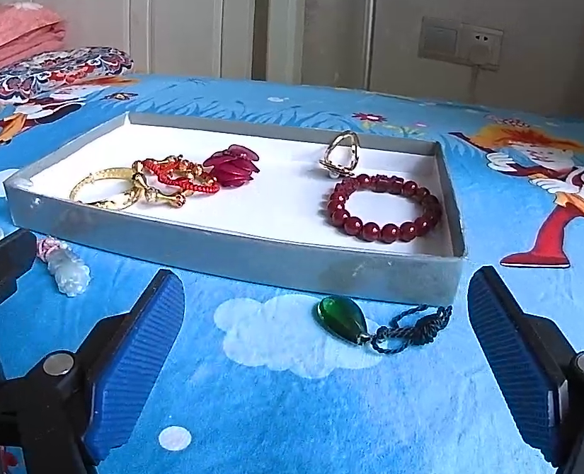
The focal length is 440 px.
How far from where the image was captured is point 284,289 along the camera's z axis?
232mm

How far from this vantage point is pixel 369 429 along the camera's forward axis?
0.159 meters

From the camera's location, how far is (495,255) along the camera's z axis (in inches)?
10.15

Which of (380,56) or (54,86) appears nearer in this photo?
(54,86)

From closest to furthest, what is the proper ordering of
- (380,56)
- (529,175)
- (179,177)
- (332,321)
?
(332,321)
(179,177)
(529,175)
(380,56)

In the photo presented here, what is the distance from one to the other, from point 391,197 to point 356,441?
200 millimetres

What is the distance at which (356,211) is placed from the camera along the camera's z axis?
0.297m

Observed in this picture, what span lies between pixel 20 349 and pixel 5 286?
0.069 m

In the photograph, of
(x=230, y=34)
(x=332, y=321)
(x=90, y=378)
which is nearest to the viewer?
(x=90, y=378)

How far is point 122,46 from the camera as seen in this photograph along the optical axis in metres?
1.088

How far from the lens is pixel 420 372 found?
0.600ft

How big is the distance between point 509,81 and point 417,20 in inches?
9.20

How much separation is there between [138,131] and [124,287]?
0.676 ft

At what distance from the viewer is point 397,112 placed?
1.701 feet

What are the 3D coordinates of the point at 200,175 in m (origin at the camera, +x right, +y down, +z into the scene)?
(-0.070, -0.045, 0.326)

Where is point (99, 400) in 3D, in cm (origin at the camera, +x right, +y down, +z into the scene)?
(-3.6, 3.2, 7.3)

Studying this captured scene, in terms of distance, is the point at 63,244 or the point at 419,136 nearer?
the point at 63,244

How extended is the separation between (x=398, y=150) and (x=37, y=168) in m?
0.285

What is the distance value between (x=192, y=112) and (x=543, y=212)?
38.7 cm

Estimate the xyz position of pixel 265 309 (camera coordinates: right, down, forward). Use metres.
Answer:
(-0.013, 0.037, 0.219)

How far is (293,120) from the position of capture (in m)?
0.470

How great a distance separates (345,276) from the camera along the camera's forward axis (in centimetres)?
21.8

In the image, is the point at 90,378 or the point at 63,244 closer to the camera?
the point at 90,378
